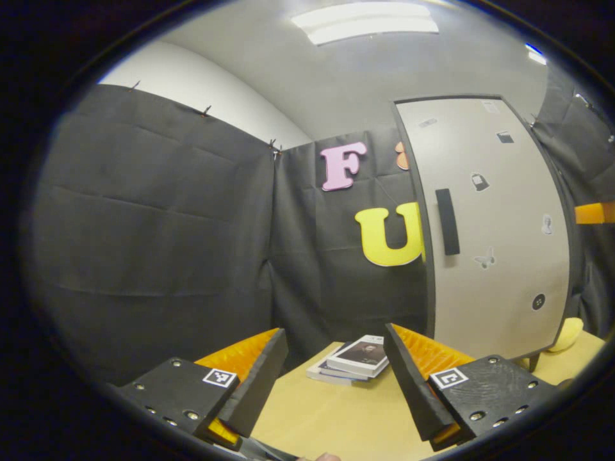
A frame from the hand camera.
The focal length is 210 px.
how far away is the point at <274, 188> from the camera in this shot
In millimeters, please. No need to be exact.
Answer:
1292 mm
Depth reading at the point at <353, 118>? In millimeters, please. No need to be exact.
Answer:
2362 mm
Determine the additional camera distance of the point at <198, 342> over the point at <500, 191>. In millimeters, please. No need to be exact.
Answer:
394 mm
